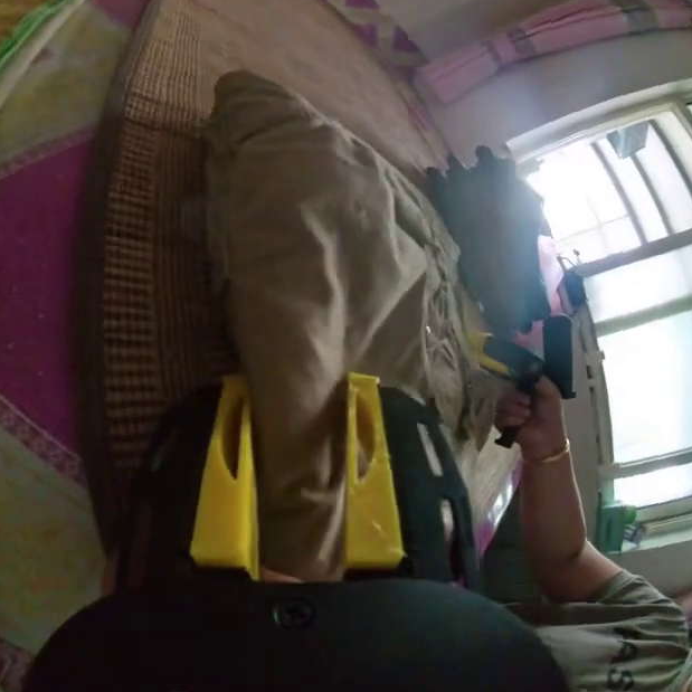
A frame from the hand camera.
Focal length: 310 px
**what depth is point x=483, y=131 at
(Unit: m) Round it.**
approximately 1.40 meters

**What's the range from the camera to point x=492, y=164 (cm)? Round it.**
approximately 56 centimeters

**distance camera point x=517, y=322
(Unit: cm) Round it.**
approximately 72 centimeters

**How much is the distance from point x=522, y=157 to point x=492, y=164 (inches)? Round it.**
approximately 48 inches

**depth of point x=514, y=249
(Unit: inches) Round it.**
approximately 23 inches

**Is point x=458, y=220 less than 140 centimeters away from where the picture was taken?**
yes

